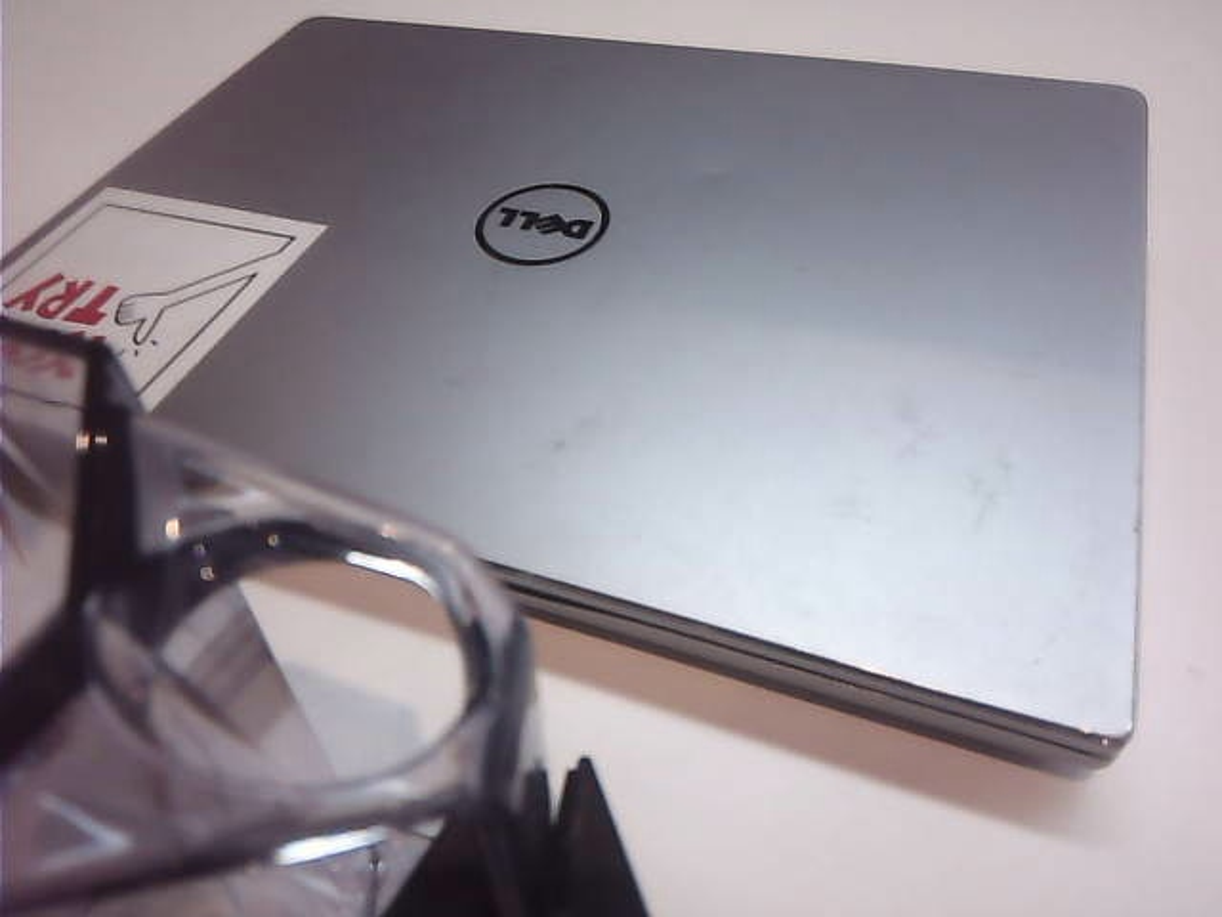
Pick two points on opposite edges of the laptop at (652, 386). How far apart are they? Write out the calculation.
Real span ≈ 26.6 cm
Edge pixels: (91, 336), (1140, 431)
Span in the image = √((1140 − 91)² + (431 − 336)²) = 1053 px
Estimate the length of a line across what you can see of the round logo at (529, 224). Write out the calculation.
Real span ≈ 4.0 cm
Edge pixels: (476, 224), (608, 224)
Span in the image = 608 − 476 = 132 px
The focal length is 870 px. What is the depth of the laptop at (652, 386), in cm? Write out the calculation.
Depth = focal length × real span ÷ span in the image = 870 × 26.6 ÷ 1053 = 22.0 cm
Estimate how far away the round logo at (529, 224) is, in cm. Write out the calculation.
Depth = focal length × real span ÷ span in the image = 870 × 4.0 ÷ 132 = 26.4 cm
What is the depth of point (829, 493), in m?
0.185
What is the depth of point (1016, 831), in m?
0.157
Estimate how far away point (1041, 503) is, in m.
0.178
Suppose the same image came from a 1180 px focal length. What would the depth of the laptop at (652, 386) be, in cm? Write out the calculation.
Depth = focal length × real span ÷ span in the image = 1180 × 26.6 ÷ 1053 = 29.8 cm
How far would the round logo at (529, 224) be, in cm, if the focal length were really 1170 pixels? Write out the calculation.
Depth = focal length × real span ÷ span in the image = 1170 × 4.0 ÷ 132 = 35.5 cm
